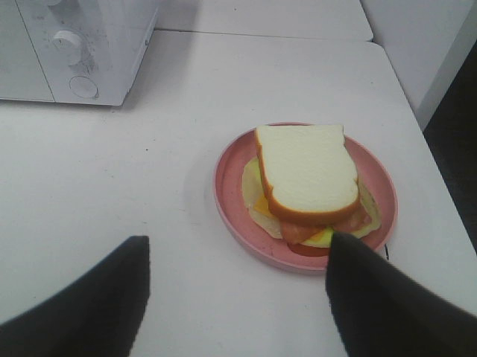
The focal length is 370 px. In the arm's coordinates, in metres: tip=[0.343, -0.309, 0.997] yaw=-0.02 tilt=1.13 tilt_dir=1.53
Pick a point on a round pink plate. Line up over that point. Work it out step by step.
Round pink plate: pixel (231, 193)
Where the gripper would land: below the image
Gap right in the image ≈ 0.009 m
Gap up in the image ≈ 0.212 m
Image right, in the arm's axes = (cos(yaw), sin(yaw)) = (cos(-0.02), sin(-0.02)) = (1.000, -0.020)
Image up, in the arm's axes = (-sin(yaw), cos(yaw)) = (0.020, 1.000)
Move = gap right × image right + gap up × image up = 0.009 × (1.000, -0.020) + 0.212 × (0.020, 1.000) = (0.013, 0.212) m
New position = tip + move = (0.343, -0.309) + (0.013, 0.212) = (0.356, -0.097) m
Distance to move = √(0.013² + 0.212²) = 0.212 m
Lined up already (within 0.02 m)? 0.212 ≥ 0.02, so no
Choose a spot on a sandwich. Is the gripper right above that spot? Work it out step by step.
Sandwich: pixel (305, 167)
Where the gripper would land: below the image
Gap right in the image ≈ 0.086 m
Gap up in the image ≈ 0.210 m
Image right, in the arm's axes = (cos(yaw), sin(yaw)) = (cos(-0.02), sin(-0.02)) = (1.000, -0.020)
Image up, in the arm's axes = (-sin(yaw), cos(yaw)) = (0.020, 1.000)
Move = gap right × image right + gap up × image up = 0.086 × (1.000, -0.020) + 0.210 × (0.020, 1.000) = (0.090, 0.208) m
New position = tip + move = (0.343, -0.309) + (0.090, 0.208) = (0.433, -0.101) m
Distance to move = √(0.090² + 0.208²) = 0.227 m
Lined up (within 0.02 m)? 0.227 ≥ 0.02, so no
